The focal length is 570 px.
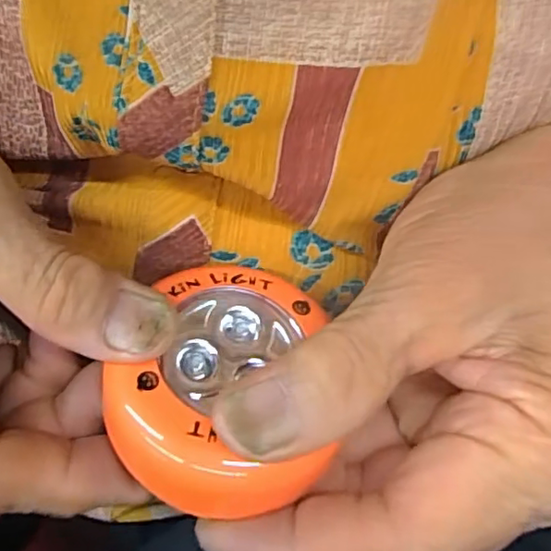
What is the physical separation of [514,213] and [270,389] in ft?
0.237

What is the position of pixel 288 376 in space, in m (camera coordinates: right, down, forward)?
(0.003, 0.022, 0.142)

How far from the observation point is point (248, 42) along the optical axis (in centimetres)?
13.8

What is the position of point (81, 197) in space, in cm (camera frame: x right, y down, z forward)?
(-6.2, -2.5, 17.7)

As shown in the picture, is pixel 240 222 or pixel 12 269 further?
pixel 240 222

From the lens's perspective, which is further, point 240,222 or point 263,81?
point 240,222

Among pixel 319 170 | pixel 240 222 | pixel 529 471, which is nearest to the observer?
pixel 529 471

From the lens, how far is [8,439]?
0.143 metres

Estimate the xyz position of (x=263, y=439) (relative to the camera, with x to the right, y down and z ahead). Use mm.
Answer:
(-3, 34, 135)

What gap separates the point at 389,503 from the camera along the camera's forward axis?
14.2cm

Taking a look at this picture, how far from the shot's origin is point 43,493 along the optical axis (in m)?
0.144

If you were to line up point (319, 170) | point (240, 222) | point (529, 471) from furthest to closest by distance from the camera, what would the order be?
1. point (240, 222)
2. point (319, 170)
3. point (529, 471)

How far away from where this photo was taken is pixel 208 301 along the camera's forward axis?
0.556 ft

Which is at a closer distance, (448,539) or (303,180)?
(448,539)

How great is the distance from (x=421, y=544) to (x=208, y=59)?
0.120 metres

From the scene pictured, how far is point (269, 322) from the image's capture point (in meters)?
0.171

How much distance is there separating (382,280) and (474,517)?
0.166 feet

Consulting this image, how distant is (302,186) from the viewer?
0.521ft

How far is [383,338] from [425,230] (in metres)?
0.028

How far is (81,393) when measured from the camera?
168 millimetres

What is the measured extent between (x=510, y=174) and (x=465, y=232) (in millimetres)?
25

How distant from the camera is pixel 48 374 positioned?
0.572 ft
